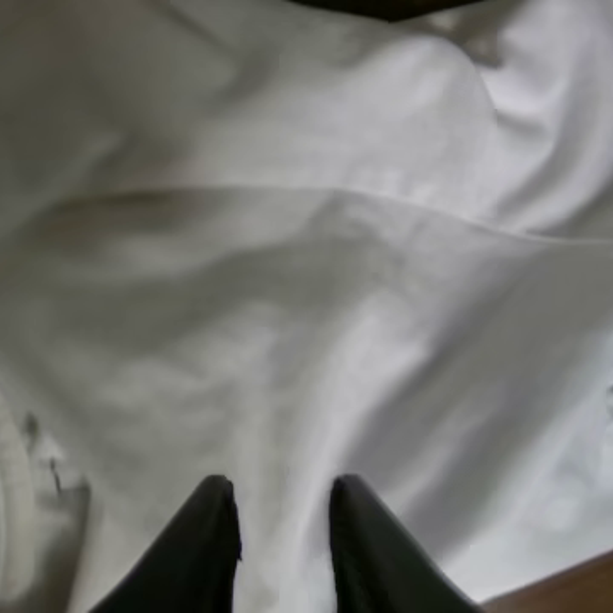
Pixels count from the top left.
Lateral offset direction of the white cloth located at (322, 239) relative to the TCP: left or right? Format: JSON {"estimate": "right"}
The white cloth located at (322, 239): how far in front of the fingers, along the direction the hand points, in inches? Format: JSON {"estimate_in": 3.3}
